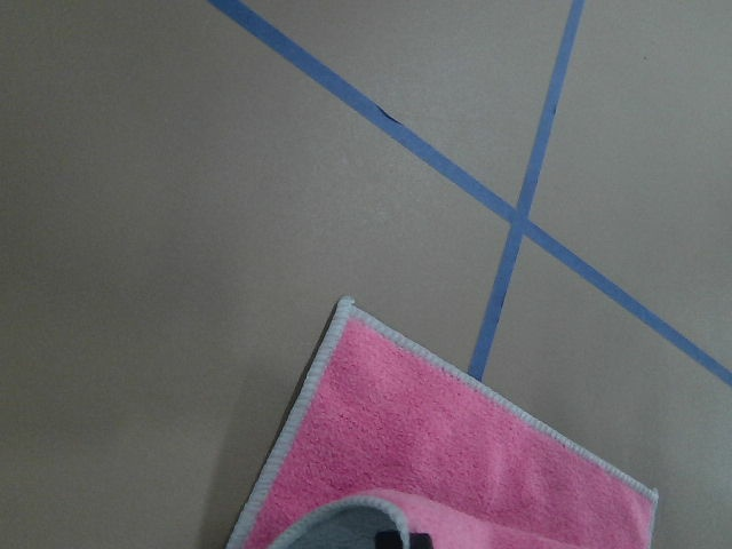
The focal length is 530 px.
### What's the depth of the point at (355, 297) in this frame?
9.5 in

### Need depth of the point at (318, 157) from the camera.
9.5 in

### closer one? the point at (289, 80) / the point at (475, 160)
the point at (289, 80)

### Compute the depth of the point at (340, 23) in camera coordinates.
10.1 in

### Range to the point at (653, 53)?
15.6 in

